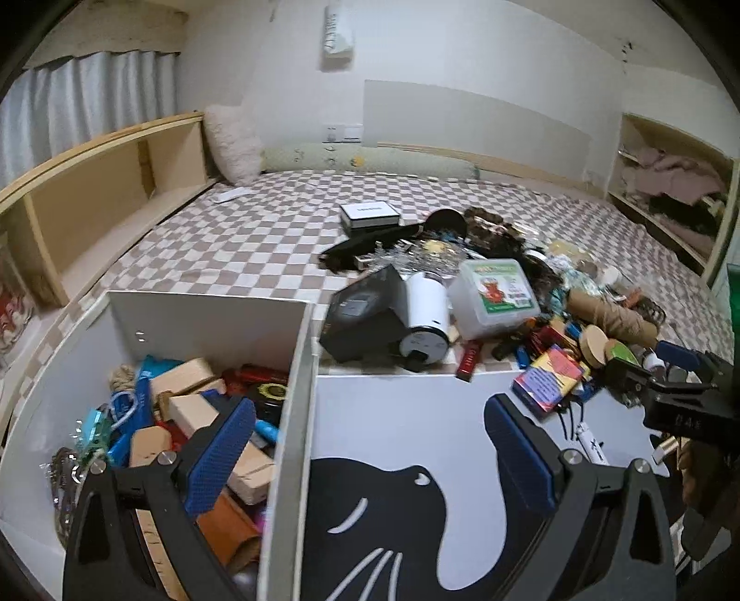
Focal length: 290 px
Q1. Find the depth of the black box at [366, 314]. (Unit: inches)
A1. Looks like 12.1 inches.

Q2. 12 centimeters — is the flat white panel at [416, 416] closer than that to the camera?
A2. no

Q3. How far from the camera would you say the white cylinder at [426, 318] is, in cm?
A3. 32.2 centimeters, roughly.

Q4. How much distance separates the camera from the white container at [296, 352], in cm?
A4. It's 19.7 centimeters away.

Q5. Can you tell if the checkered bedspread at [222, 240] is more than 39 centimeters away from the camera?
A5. yes

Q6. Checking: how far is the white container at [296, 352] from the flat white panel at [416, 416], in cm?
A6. It comes to 16.0 centimeters.

